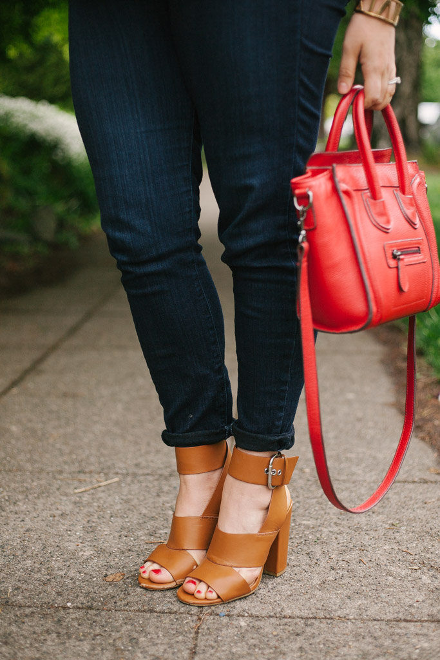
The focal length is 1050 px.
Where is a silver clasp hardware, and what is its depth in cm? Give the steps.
Position in the image: (303, 213)
Edge pixels: (299, 243), (307, 188)
Size in the image = √((307 − 299)² + (243 − 188)²) = 56 px
Real size ≈ 6.5 cm
Distance from the camera = focal length × real size ÷ size in the image = 1050 × 6.5 ÷ 56 = 121.9 cm
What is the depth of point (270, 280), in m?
1.325
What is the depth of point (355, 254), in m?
1.237
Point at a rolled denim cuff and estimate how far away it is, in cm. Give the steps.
Position in the image: (196, 437)
Edge pixels: (163, 440), (231, 433)
Size in the image = √((231 − 163)² + (440 − 433)²) = 68 px
Real size ≈ 9.3 cm
Distance from the camera = focal length × real size ÷ size in the image = 1050 × 9.3 ÷ 68 = 143.6 cm
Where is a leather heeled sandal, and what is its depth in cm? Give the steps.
Position in the image: (248, 544)
Edge pixels: (217, 604), (283, 455)
Size in the image = √((283 − 217)² + (604 − 455)²) = 163 px
Real size ≈ 21.4 cm
Distance from the camera = focal length × real size ÷ size in the image = 1050 × 21.4 ÷ 163 = 137.9 cm
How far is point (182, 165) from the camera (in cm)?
136.1
